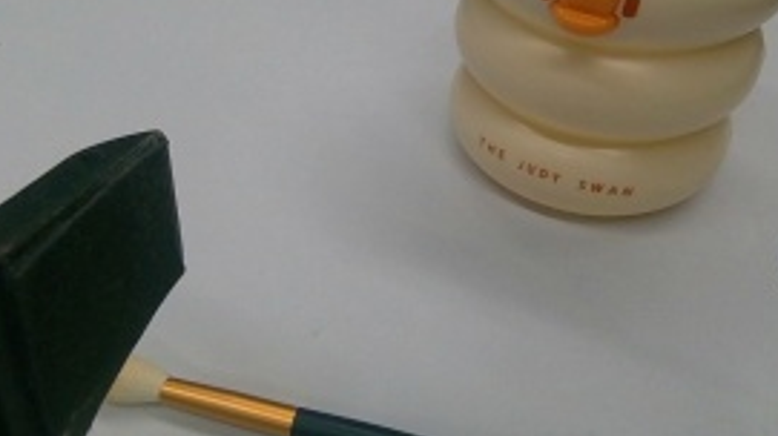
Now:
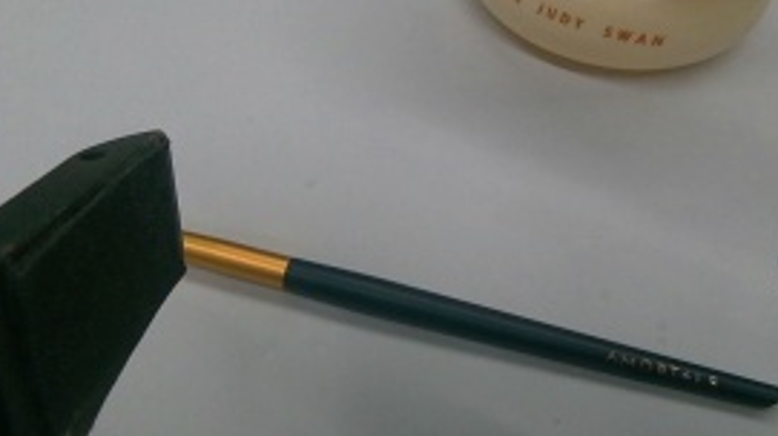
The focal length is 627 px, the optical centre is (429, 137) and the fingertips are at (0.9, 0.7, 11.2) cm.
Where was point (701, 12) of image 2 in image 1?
[666, 164]
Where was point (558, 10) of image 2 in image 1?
[537, 166]
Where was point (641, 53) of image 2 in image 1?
[614, 201]
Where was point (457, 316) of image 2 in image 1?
out of view
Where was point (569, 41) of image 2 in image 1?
[549, 192]
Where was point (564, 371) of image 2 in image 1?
out of view
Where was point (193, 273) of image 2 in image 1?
[203, 424]
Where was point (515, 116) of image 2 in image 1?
[503, 262]
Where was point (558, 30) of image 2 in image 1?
[538, 183]
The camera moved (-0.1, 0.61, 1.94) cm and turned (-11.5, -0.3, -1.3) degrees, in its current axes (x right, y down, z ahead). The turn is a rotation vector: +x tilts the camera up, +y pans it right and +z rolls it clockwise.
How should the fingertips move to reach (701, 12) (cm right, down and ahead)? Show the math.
Match in image 1: (666, 164)
Lens distortion: small
Corrected for the turn = (666, 164) rotated by (11.5, 0.3, 1.3) degrees = (673, 43)
Parallax in y = 43 - 12 = 31 px
Pixels from centre = 43 - 137 = -94 px
Depth = (focal length · move down - pixels from centre · move ahead) / parallax = (627 · 0.61 - (-94) · 1.94) / 31 = (382.47 - (-182.36)) / 31 = 564.83 / 31 = 18.2 cm
Right of the camera = (x - centre x) · depth / focal length = (701 - 429) · 18.2 / 627 = 7.9 cm
Down from the camera = (y - centre y) · depth / focal length = (12 - 137) · 18.2 / 627 = -3.6 cm
Offset = (right, down, depth) - fingertips = (7.9, -3.6, 18.2) - (0.9, 0.7, 11.2) = (7.0, -4.3, 7.0) cm
If I closed now, would that point be between the fingertips? no
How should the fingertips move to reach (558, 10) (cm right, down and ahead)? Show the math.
Match in image 1: (537, 166)
Lens distortion: small
Corrected for the turn = (537, 166) rotated by (11.5, 0.3, 1.3) degrees = (542, 42)
Parallax in y = 42 - 10 = 32 px
Pixels from centre = 42 - 137 = -95 px
Depth = (focal length · move down - pixels from centre · move ahead) / parallax = (627 · 0.61 - (-95) · 1.94) / 32 = (382.47 - (-184.3)) / 32 = 566.77 / 32 = 17.7 cm
Right of the camera = (x - centre x) · depth / focal length = (558 - 429) · 17.7 / 627 = 3.6 cm
Down from the camera = (y - centre y) · depth / focal length = (10 - 137) · 17.7 / 627 = -3.6 cm
Offset = (right, down, depth) - fingertips = (3.6, -3.6, 17.7) - (0.9, 0.7, 11.2) = (2.7, -4.3, 6.5) cm
If I closed now, would that point be between the fingertips? no
